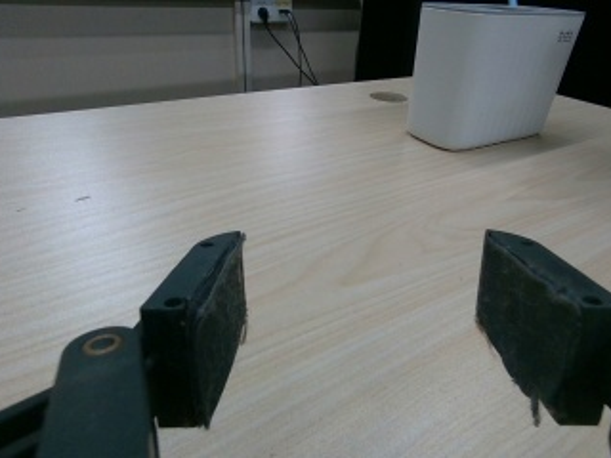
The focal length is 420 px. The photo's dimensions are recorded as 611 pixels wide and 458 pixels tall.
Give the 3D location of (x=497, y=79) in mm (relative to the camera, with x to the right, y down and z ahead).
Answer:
(158, -123, 330)

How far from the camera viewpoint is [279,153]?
34.3 centimetres

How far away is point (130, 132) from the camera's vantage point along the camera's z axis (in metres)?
0.369

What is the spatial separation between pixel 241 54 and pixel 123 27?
41.4 cm

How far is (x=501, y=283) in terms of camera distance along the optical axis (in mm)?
88

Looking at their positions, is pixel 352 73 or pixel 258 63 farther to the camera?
pixel 352 73

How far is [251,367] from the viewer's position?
159mm

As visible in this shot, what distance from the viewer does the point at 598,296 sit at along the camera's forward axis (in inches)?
2.58

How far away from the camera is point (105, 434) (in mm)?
50

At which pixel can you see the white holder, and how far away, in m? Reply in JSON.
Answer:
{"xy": [491, 73], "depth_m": 0.324}

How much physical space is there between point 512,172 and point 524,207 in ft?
0.201

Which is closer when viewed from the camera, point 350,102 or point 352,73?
point 350,102

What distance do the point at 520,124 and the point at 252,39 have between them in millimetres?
1408

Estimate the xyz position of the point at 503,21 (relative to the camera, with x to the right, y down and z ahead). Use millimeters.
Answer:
(148, -155, 300)

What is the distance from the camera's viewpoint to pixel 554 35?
335mm

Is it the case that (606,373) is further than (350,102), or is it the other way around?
(350,102)

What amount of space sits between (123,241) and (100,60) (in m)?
1.381

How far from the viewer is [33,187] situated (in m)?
0.276
